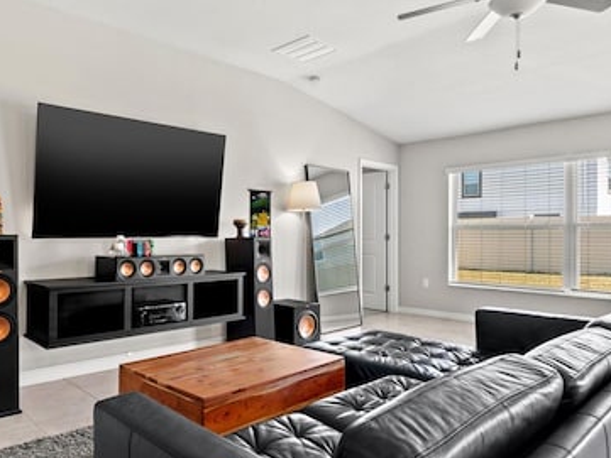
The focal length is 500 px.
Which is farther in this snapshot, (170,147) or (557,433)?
(170,147)

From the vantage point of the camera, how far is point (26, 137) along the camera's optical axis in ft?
11.1

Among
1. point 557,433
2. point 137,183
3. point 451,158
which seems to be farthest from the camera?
point 451,158

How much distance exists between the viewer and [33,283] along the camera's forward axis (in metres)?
3.23

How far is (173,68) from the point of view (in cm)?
431

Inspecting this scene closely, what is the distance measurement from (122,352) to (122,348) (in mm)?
28

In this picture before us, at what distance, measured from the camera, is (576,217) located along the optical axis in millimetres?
5835

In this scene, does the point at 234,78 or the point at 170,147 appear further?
the point at 234,78

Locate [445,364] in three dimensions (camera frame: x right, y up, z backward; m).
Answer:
(0.73, -0.73, -2.75)

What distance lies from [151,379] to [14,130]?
2230 millimetres

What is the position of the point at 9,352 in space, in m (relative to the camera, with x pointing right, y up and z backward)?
(-1.79, -0.74, -2.74)

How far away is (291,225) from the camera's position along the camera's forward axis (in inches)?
214

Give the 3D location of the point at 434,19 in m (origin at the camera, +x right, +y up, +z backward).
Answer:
(0.97, 1.64, -4.16)

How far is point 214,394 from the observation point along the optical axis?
2034 mm

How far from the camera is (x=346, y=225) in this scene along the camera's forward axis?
600 cm

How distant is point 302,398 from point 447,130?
4912 mm

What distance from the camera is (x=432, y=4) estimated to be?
12.6 ft

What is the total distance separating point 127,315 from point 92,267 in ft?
1.81

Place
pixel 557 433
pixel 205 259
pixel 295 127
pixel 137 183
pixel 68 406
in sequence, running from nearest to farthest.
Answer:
pixel 557 433, pixel 68 406, pixel 137 183, pixel 205 259, pixel 295 127

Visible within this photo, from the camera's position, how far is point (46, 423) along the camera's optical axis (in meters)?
2.63

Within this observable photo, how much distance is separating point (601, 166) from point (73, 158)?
17.1 feet

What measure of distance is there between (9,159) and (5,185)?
18cm

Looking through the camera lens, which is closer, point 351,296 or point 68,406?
point 68,406
